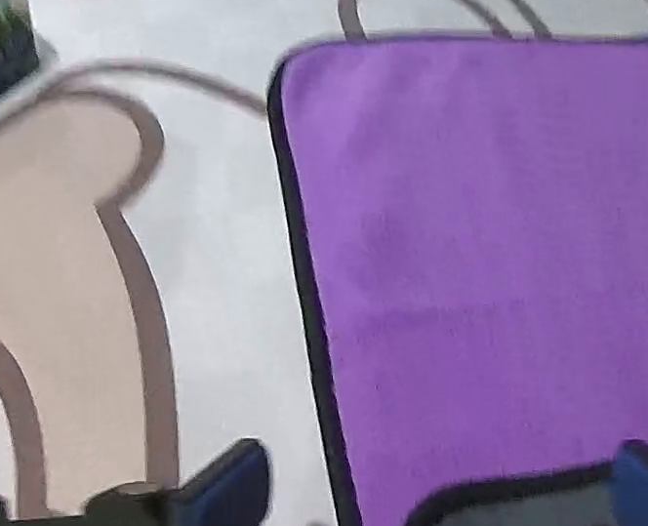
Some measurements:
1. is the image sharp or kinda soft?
It's a bit soft, with fine detail smeared out.
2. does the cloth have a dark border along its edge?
Yes, there's a dark trim running along its edge.
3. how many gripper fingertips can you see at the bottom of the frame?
Two gripper fingertips are visible.
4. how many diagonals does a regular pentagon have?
Five diagonals
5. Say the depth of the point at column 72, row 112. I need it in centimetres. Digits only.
34.4
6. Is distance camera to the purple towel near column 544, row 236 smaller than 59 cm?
yes
